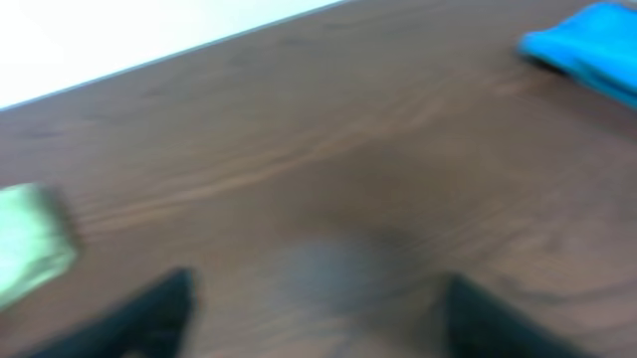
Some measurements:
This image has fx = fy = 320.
As viewed from the wrist camera, by how much is the blue cloth at pixel (587, 46) above or below the gripper's line?
Options: down by 6 cm | up by 6 cm
-> up by 6 cm
Approach-axis distance from fingertips to the green cloth at pixel (36, 249), please.
Options: 19 cm | 92 cm | 42 cm | 9 cm
-> 19 cm
How much lateral travel brings the tool tip in line with the blue cloth at pixel (587, 46)?
Options: right by 29 cm | left by 29 cm
-> right by 29 cm
How far is it, along the gripper's heading, from the fingertips to the blue cloth at pixel (587, 46)?
Options: 31 cm | 8 cm | 4 cm | 15 cm
-> 31 cm
